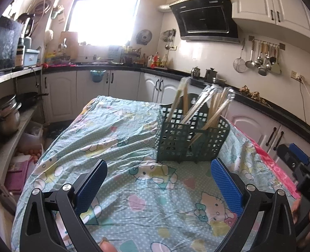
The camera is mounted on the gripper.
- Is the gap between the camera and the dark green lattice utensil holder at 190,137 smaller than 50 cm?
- yes
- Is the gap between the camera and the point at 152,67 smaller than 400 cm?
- yes
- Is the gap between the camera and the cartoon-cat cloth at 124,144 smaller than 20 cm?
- no
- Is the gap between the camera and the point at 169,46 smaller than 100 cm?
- no
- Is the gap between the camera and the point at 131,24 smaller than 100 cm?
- no
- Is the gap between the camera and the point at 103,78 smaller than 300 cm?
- yes
